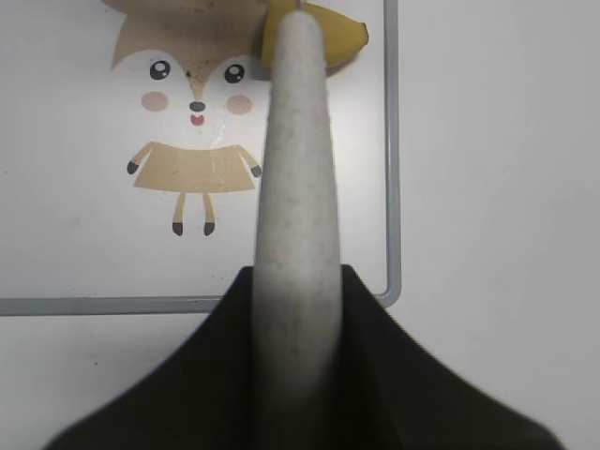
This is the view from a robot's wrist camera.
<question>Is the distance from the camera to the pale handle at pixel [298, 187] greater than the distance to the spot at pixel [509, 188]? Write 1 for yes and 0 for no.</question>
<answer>0</answer>
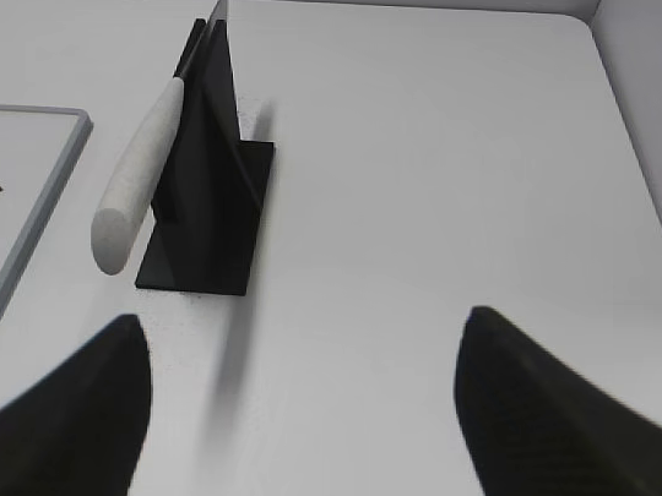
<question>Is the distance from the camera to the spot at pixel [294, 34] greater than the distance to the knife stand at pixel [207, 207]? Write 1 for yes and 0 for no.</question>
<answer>1</answer>
